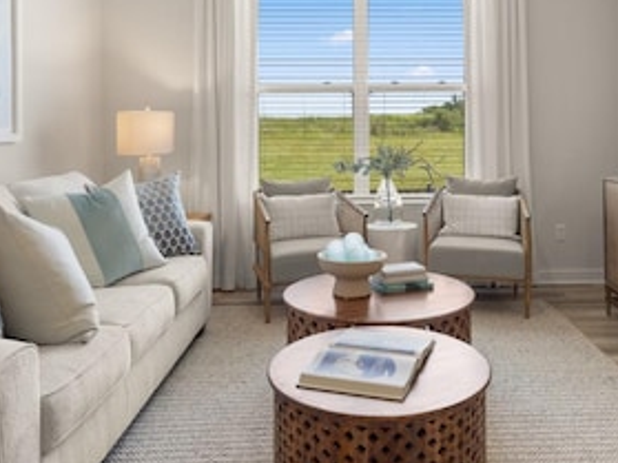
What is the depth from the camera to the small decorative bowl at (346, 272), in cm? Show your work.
Edges: (318, 262), (384, 262)
Physical size across the line of sight: about 27.4 cm
Size in the image = 384 - 318 = 66 px
Focal length: about 660 px
Distance = focal length * physical size / size in the image = 660 * 27.4 / 66 = 274.0 cm
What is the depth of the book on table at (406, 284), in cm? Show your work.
Edges: (371, 284), (433, 286)
Physical size across the line of sight: about 26.9 cm
Size in the image = sqrt((433 - 371)^2 + (286 - 284)^2) = 62 px
Distance = focal length * physical size / size in the image = 660 * 26.9 / 62 = 286.4 cm
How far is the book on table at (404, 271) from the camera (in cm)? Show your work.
Edges: (376, 275), (427, 271)
Physical size across the line of sight: about 22.1 cm
Size in the image = sqrt((427 - 376)^2 + (275 - 271)^2) = 51 px
Distance = focal length * physical size / size in the image = 660 * 22.1 / 51 = 286.0 cm
